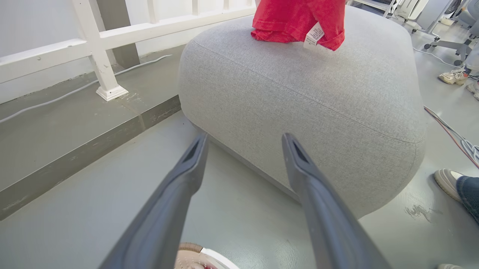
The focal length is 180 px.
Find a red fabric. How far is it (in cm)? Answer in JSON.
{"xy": [286, 18], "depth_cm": 33.7}
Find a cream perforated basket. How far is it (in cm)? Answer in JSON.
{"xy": [197, 257], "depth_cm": 28.6}
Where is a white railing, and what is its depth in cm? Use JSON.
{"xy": [42, 61], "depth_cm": 40.7}
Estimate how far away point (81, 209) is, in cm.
41.6
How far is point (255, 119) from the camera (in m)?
0.373
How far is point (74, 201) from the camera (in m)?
0.425
